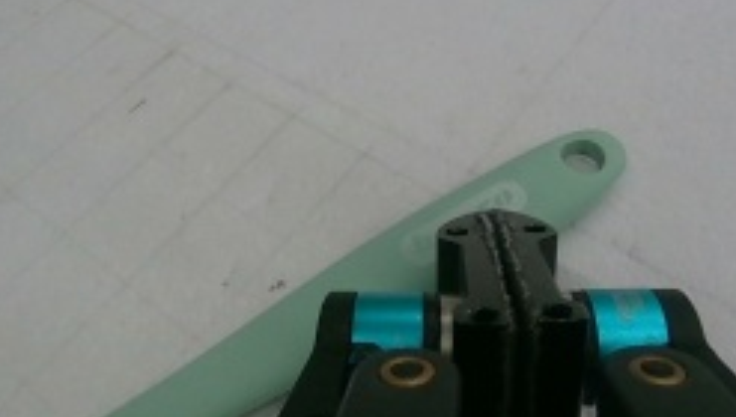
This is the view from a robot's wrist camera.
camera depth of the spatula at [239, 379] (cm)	9.5
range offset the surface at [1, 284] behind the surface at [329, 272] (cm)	2.5
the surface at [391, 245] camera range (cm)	10.3
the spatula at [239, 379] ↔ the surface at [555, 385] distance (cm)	4.7
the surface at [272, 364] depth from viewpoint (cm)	9.5
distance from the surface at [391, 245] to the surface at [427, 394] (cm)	4.4
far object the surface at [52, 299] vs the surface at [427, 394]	surface at [52, 299]
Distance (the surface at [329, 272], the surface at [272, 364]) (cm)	1.7
